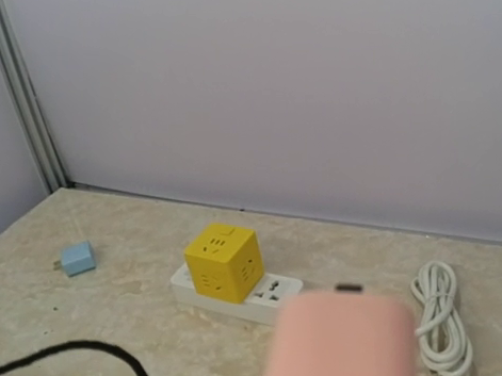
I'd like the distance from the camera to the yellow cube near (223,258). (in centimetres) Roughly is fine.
54 centimetres from the camera.
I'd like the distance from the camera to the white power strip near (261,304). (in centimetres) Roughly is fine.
57 centimetres from the camera.
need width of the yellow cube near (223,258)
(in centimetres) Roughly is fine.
About 8 centimetres, judging by the image.
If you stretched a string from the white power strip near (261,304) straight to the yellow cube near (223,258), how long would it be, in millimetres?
approx 68 millimetres
